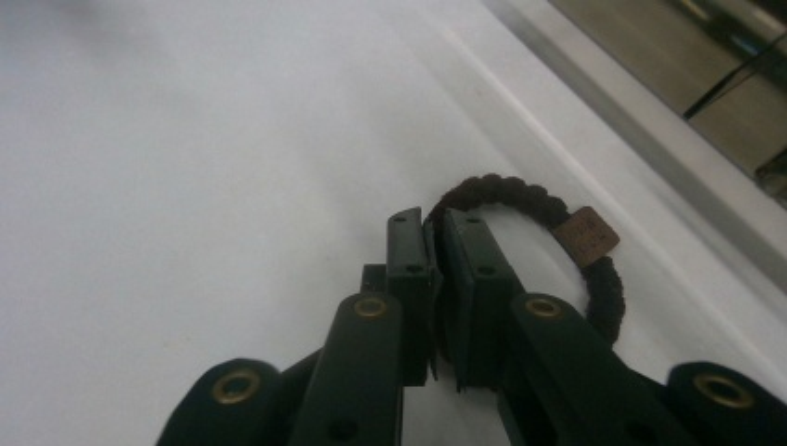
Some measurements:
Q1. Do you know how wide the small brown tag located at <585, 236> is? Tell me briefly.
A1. Just about 1.1 cm.

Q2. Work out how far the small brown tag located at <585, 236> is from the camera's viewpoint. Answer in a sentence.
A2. That's 9.6 cm.

